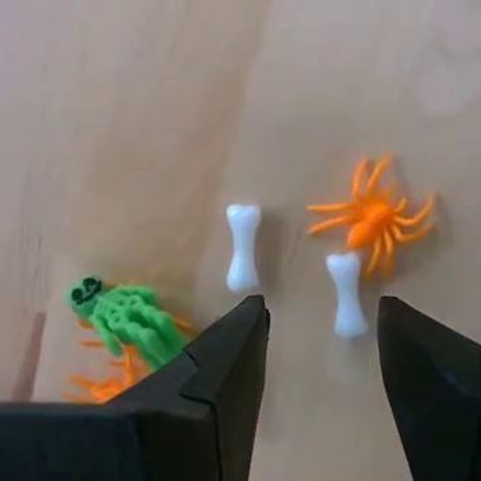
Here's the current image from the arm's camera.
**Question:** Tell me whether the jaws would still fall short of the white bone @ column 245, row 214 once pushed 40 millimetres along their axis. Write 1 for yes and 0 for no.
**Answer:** 0

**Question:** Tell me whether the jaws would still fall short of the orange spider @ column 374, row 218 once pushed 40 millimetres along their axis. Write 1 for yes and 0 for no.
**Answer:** 0

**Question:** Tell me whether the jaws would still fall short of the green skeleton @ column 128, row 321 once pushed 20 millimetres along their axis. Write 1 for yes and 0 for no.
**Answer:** 0

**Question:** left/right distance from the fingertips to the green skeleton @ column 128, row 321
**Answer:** About 2 inches to the left.

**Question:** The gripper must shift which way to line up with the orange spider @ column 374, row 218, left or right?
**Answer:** Hmm, right.

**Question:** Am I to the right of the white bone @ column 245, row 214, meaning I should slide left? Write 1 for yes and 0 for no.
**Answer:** 1

